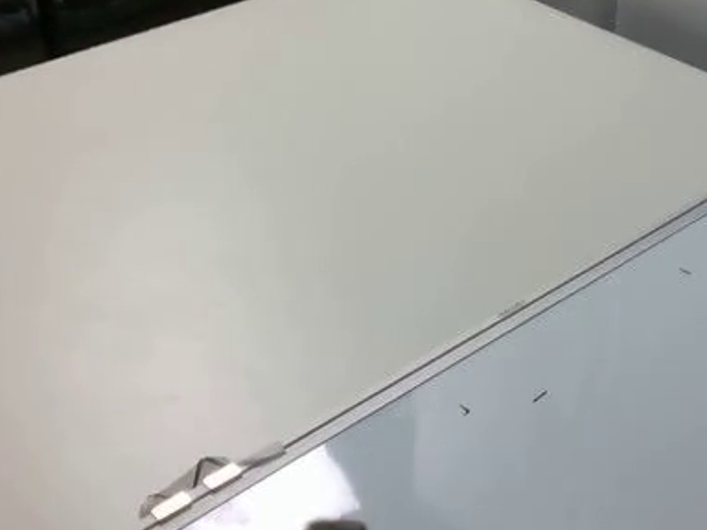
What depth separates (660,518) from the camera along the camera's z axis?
540 mm

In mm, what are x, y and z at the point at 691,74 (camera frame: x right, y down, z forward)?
(283, -160, 937)

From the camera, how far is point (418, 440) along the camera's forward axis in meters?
0.591

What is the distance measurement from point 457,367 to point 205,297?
0.172m

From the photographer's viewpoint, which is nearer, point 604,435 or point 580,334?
point 604,435

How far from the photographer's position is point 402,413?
60.8cm

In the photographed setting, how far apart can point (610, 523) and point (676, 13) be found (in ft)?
2.032

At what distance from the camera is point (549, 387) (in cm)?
62.1

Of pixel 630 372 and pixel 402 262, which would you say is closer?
pixel 630 372

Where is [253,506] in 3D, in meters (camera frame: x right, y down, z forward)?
(-0.050, 0.121, 0.558)

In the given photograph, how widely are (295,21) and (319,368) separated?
1.612ft

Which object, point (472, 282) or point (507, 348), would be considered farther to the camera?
point (472, 282)

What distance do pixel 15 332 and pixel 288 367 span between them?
6.63 inches

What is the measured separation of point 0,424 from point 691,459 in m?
0.369

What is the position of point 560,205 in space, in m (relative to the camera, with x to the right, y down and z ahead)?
(0.145, -0.042, 0.779)

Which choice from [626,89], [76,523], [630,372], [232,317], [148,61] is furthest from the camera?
[148,61]

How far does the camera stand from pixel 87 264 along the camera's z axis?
74.1cm

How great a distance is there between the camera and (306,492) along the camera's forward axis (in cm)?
56.4

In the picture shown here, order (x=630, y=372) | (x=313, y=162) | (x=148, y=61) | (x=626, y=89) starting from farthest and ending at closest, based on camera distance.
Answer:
(x=148, y=61) > (x=626, y=89) > (x=313, y=162) > (x=630, y=372)

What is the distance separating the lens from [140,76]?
963 mm

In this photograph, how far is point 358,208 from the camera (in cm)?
78.5

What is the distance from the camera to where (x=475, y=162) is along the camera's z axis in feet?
2.726

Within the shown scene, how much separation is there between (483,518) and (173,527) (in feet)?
0.496
